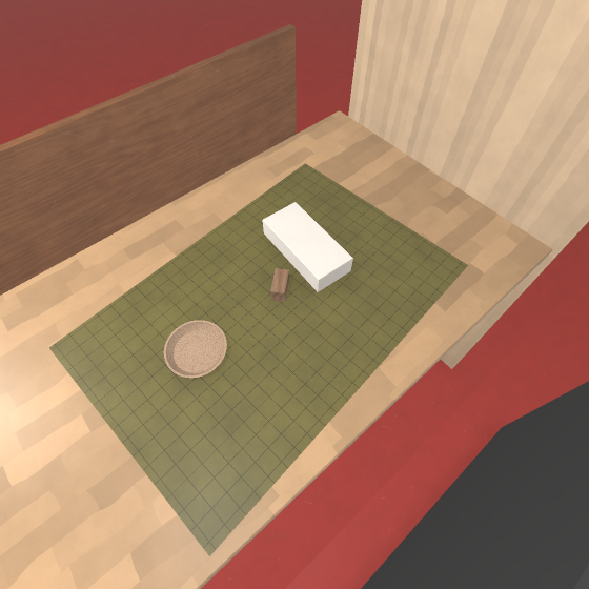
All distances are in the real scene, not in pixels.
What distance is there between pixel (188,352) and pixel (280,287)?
18.8 cm.

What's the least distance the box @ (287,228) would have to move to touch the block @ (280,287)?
2.3 cm.

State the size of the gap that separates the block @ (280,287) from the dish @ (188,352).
10.4 cm.

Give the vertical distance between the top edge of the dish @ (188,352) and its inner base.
1.2 cm.

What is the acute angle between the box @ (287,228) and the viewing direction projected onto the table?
36°.

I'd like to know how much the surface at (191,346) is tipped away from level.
0°.

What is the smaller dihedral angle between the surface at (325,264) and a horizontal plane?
0°.

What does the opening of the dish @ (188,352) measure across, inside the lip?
9.5 cm.

